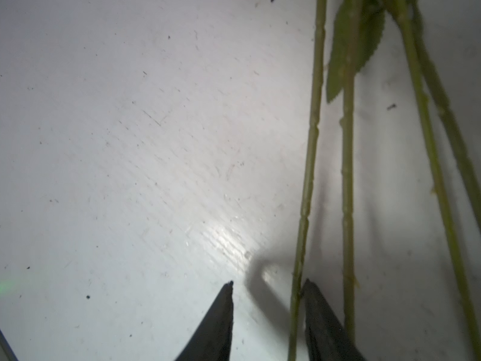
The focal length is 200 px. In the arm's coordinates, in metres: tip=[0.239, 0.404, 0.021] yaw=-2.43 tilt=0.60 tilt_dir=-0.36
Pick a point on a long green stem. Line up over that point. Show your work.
Long green stem: pixel (293, 310)
Where the gripper would land: (273, 284)
Gap right in the image ≈ 0.011 m
Gap up in the image ≈ -0.011 m
Image right, in the arm's axes = (cos(yaw), sin(yaw)) = (cos(-2.43), sin(-2.43)) = (-0.757, -0.653)
Image up, in the arm's axes = (-sin(yaw), cos(yaw)) = (0.653, -0.757)
Move = gap right * image right + gap up * image up = 0.011 * (-0.757, -0.653) + (-0.011) * (0.653, -0.757) = (-0.016, 0.001) m
Goal = tip + move = (0.239, 0.404) + (-0.016, 0.001) = (0.223, 0.405) m
Distance to move = sqrt((-0.016)^2 + 0.001^2) = 0.016 m
Lined up already (within 0.02 m)? 0.016 < 0.02, so yes
